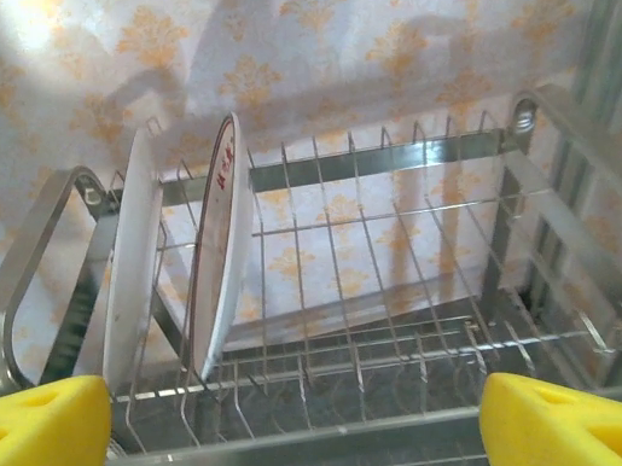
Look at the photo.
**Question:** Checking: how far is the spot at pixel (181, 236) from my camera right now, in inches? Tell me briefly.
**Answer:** The estimated depth of the spot at pixel (181, 236) from the camera is 21.2 in.

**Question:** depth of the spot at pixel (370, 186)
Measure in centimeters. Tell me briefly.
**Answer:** From the lens, the spot at pixel (370, 186) is about 54.8 cm away.

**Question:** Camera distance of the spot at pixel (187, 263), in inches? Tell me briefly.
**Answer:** In this image, the depth of the spot at pixel (187, 263) is roughly 22.4 in.

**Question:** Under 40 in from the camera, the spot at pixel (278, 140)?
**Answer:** yes

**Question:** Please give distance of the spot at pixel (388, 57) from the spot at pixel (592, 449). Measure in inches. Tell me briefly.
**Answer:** The distance from the spot at pixel (388, 57) to the spot at pixel (592, 449) is 16.9 in.

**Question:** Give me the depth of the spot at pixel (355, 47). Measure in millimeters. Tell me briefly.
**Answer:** The z-distance from the camera to the spot at pixel (355, 47) is 433 mm.

